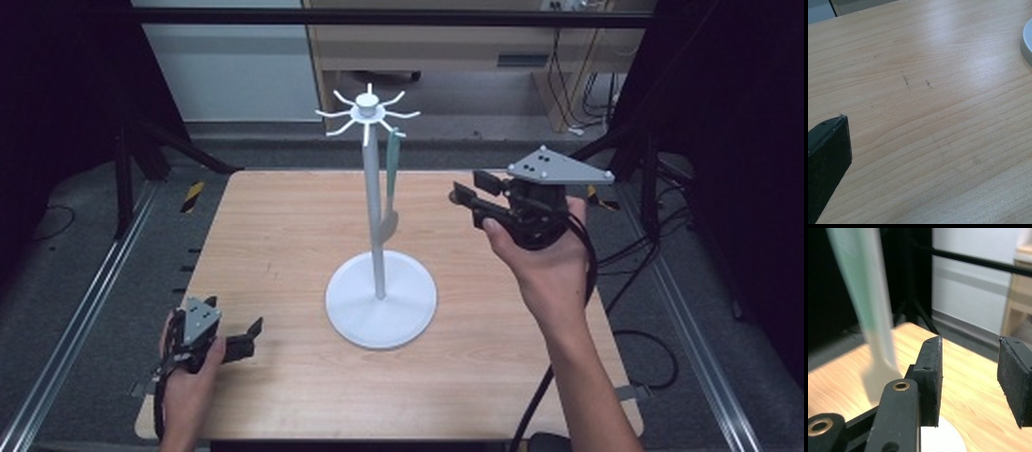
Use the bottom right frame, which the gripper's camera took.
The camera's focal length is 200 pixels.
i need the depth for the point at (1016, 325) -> Roughly 178.5cm from the viewpoint.
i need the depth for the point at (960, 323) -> Roughly 180.9cm from the viewpoint.
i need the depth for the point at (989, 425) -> Roughly 41.4cm from the viewpoint.
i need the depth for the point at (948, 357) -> Roughly 60.5cm from the viewpoint.
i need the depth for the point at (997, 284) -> Roughly 141.2cm from the viewpoint.
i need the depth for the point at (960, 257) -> Roughly 124.8cm from the viewpoint.
